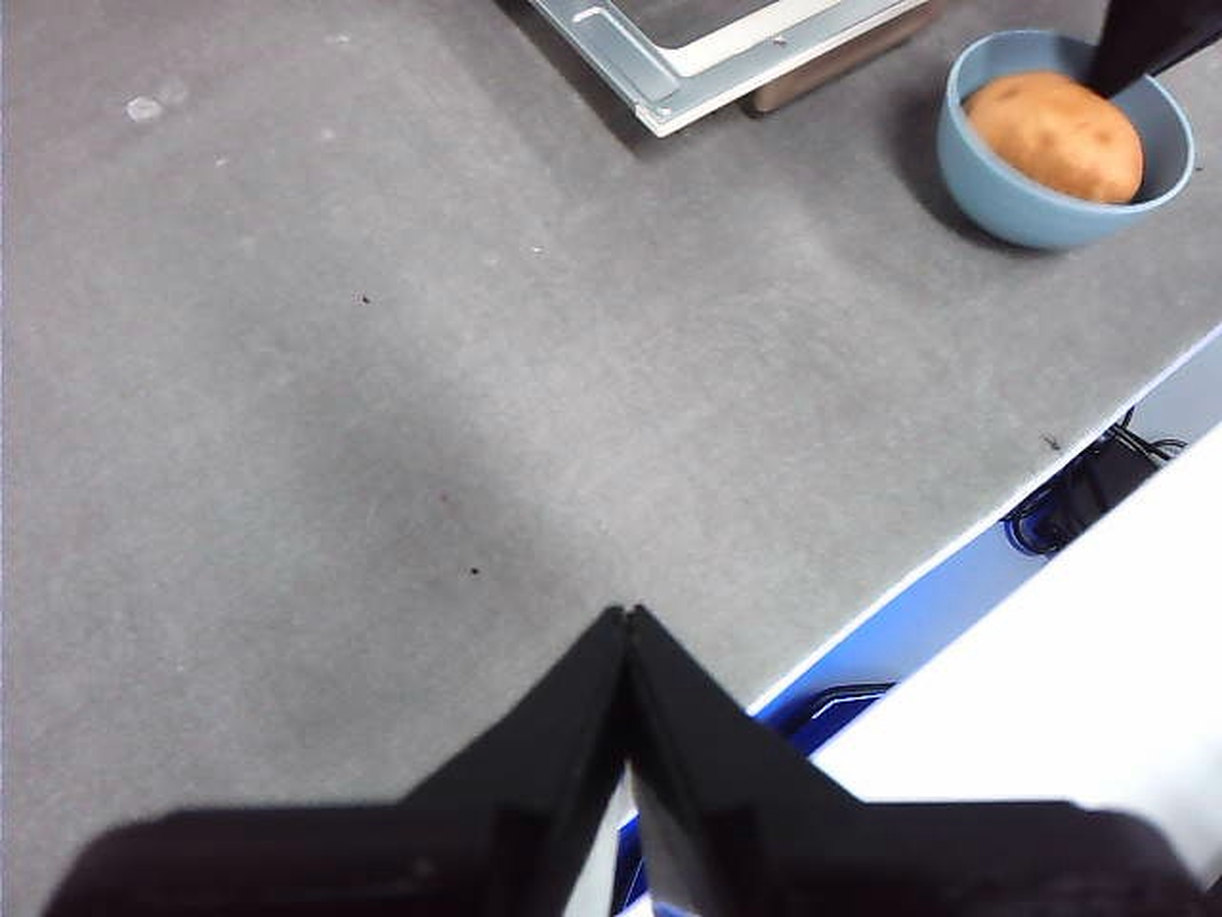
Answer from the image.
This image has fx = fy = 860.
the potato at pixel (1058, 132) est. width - 5.3cm.
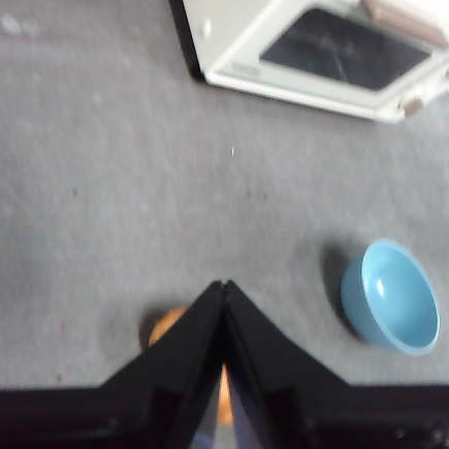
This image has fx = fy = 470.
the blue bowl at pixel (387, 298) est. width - 11.9cm.
